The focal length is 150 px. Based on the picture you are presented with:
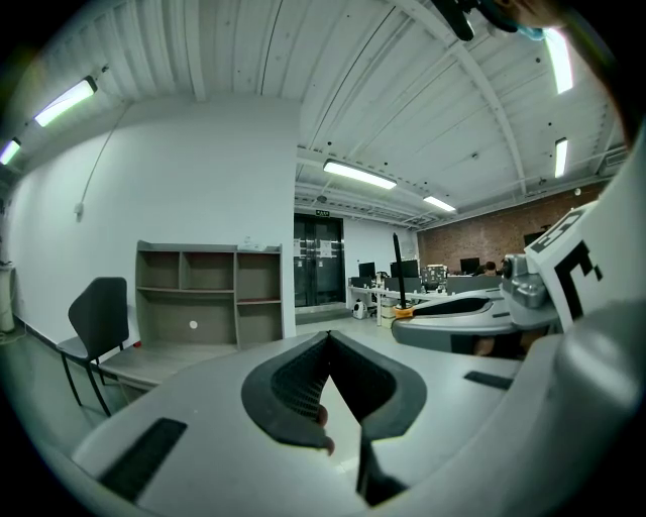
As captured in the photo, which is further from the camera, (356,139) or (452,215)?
(452,215)

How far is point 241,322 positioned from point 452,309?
1.009 meters

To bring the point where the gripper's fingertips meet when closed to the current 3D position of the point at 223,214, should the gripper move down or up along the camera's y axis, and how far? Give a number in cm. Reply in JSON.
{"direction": "up", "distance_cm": 32.3}

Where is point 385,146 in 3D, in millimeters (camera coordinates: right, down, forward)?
(864, -1580, 1819)

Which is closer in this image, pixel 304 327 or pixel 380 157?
pixel 380 157

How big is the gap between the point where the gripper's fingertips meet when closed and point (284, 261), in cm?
89.6

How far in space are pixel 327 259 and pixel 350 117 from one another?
3102mm

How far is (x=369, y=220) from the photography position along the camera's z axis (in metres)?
4.386

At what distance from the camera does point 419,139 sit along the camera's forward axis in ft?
5.202

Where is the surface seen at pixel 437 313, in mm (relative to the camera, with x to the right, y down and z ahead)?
(118, 59, 133)

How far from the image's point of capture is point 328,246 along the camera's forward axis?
4038 millimetres

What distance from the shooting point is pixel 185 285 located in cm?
66.7

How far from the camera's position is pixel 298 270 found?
3.732 metres

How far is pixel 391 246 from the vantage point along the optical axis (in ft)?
14.952

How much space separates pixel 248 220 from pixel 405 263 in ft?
7.833

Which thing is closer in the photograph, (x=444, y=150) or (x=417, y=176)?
(x=444, y=150)

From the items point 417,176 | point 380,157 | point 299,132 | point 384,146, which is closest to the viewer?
point 299,132

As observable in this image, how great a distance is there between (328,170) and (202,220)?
60.99 inches

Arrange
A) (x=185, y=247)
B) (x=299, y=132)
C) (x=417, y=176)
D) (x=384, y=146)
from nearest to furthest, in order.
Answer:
(x=185, y=247) < (x=299, y=132) < (x=384, y=146) < (x=417, y=176)

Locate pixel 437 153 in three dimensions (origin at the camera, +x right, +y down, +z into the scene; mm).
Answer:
(1753, -1606, 1776)

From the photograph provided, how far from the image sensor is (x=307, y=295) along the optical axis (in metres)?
3.740

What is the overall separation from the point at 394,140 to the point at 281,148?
163.4cm

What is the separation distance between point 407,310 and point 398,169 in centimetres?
295.3

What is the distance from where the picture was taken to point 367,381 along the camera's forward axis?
6.3 centimetres

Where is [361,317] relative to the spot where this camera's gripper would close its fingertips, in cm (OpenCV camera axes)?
(85.5, 134.4, 323.0)

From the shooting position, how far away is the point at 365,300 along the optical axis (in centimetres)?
379.2

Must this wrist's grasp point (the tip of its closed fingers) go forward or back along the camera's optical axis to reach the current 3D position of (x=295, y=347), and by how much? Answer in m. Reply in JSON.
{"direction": "back", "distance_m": 0.031}
